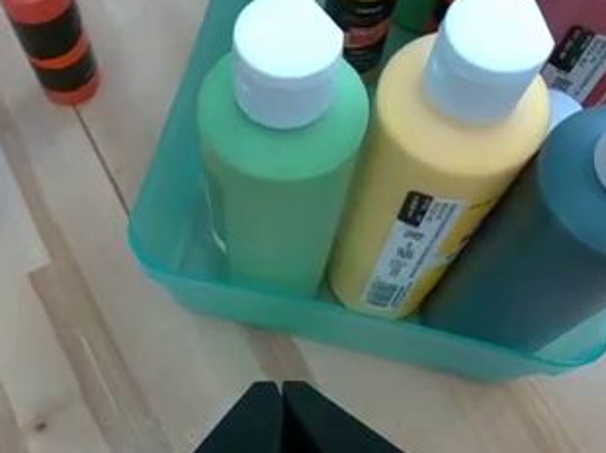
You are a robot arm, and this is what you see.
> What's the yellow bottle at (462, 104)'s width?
Roughly 4.5 centimetres.
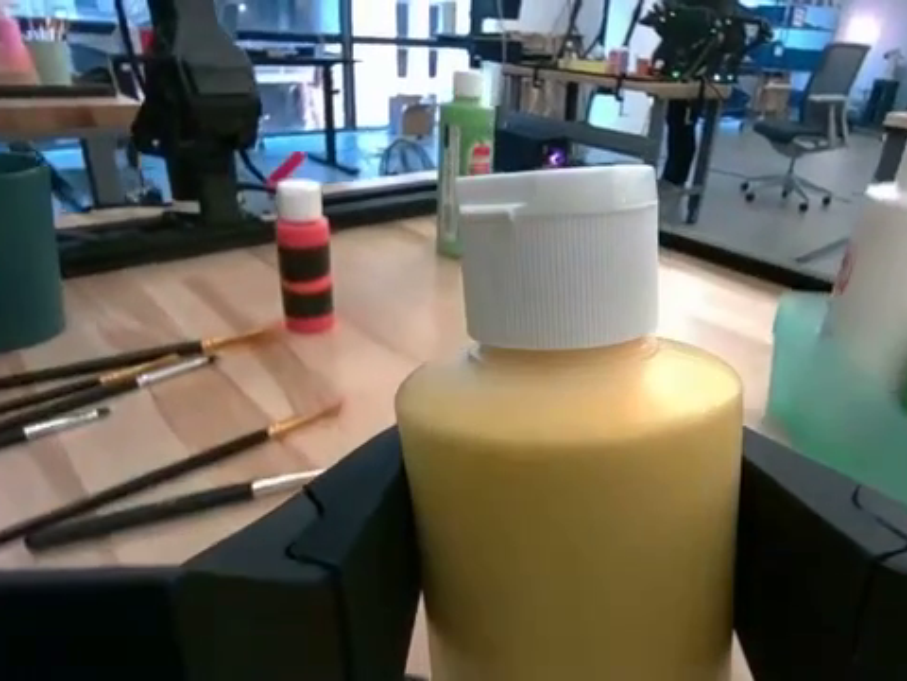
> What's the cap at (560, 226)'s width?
Roughly 2.5 centimetres.
